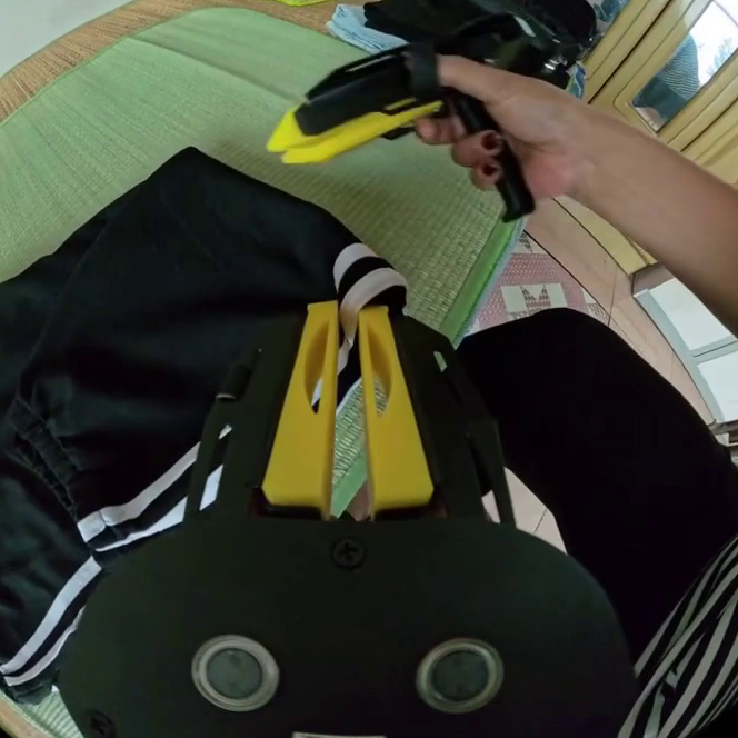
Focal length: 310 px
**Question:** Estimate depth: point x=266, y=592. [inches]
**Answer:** 1.8 inches

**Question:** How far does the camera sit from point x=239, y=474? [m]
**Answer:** 0.068 metres

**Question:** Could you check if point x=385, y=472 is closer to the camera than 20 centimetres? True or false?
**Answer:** true

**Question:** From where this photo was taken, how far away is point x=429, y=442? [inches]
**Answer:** 3.1 inches

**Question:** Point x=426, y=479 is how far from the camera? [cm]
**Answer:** 7.2 centimetres

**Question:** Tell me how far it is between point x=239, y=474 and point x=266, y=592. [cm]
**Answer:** 2.9 centimetres

